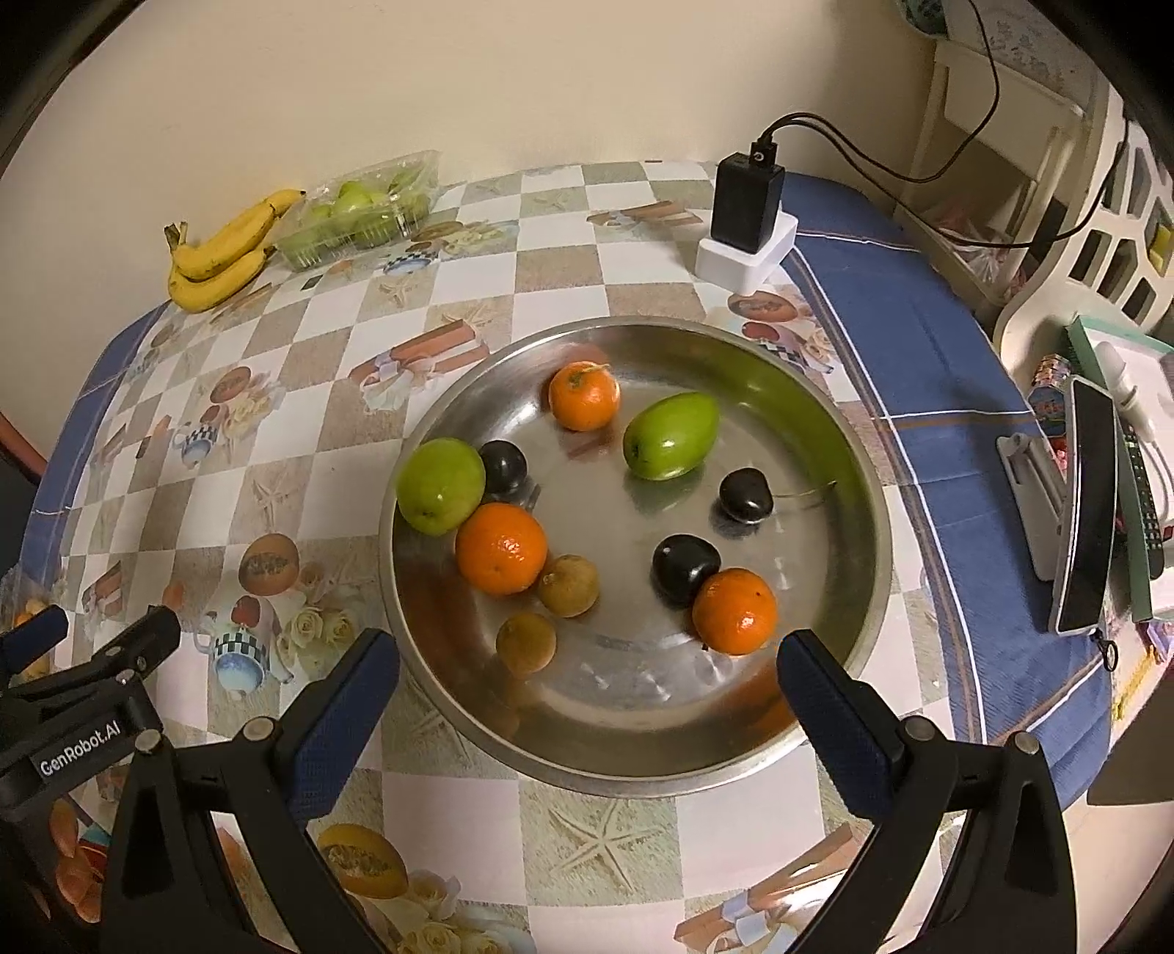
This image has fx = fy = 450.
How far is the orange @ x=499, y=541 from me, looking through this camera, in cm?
About 18.4 centimetres
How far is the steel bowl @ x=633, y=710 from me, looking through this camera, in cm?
About 18.2 centimetres
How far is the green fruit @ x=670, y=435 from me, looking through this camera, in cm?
About 20.4 centimetres
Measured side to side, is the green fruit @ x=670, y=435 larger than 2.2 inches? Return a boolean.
False
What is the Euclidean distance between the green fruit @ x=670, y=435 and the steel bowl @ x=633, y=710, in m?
About 0.125 metres
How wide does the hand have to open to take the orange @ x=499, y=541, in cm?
About 3.9 centimetres
